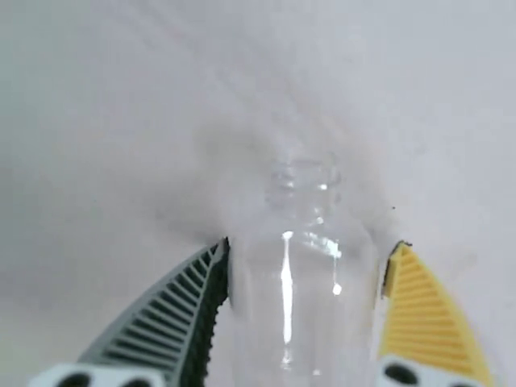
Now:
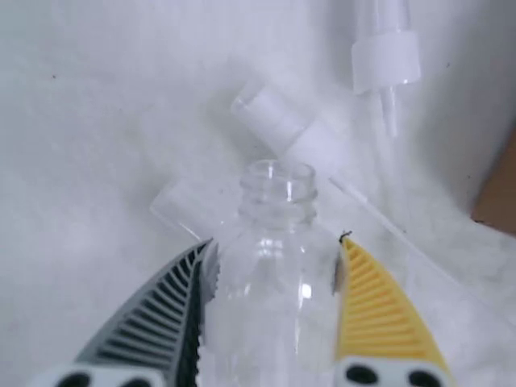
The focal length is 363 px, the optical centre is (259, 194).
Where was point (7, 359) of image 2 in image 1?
out of view
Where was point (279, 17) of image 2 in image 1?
out of view
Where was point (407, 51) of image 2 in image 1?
out of view
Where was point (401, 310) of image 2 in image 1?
moved
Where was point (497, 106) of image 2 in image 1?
out of view
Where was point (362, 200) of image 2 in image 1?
out of view
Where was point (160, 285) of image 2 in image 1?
on the gripper
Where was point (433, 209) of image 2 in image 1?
out of view
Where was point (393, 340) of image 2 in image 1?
moved
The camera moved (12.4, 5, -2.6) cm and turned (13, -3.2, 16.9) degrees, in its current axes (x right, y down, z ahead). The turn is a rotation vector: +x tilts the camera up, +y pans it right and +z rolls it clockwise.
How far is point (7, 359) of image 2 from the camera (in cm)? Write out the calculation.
Same point in image 1: out of view, so can't triangulate
Estimated depth ≈ 15.1 cm
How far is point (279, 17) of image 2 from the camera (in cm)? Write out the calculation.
Same point in image 1: out of view, so can't triangulate
Estimated depth ≈ 13.4 cm
